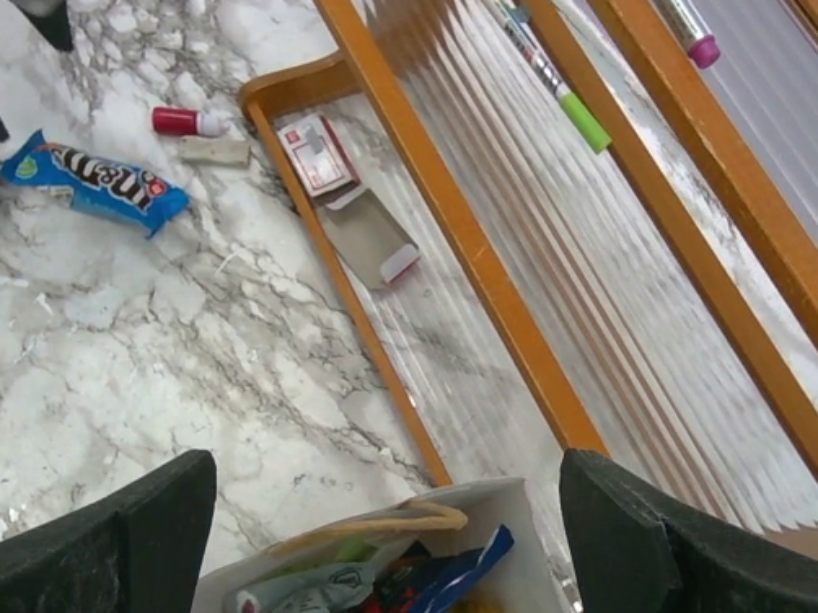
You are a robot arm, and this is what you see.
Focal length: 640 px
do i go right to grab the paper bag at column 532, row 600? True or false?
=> True.
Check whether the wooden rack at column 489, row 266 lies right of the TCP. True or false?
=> True.
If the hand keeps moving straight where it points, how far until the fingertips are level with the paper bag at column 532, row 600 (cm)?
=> 3.1 cm along the approach axis.
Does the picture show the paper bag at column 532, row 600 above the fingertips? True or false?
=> False.
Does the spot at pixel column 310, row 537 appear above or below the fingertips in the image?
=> In the image, the spot at pixel column 310, row 537 is below the fingertips.
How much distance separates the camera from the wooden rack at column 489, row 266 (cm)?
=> That's 35.3 cm.
